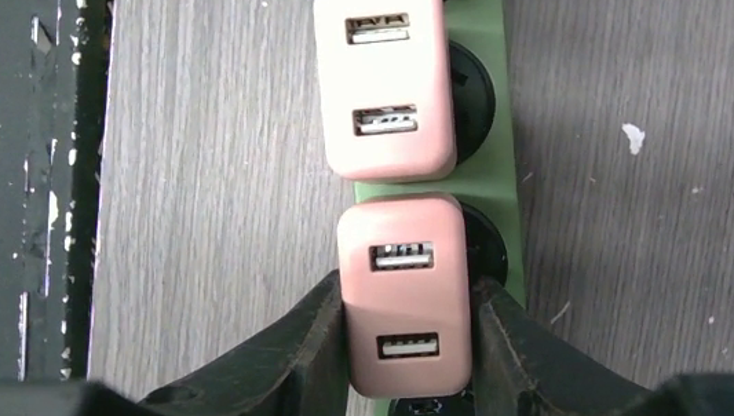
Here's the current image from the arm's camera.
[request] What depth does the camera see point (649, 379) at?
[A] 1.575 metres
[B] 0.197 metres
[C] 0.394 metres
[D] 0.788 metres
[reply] B
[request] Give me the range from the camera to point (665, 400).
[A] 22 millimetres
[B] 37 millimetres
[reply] B
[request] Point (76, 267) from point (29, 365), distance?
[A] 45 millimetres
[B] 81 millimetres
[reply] A
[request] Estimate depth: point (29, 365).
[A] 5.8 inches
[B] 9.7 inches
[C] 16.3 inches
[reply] B
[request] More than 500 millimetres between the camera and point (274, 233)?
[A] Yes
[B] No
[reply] B
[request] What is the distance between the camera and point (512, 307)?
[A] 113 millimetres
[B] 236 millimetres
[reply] A
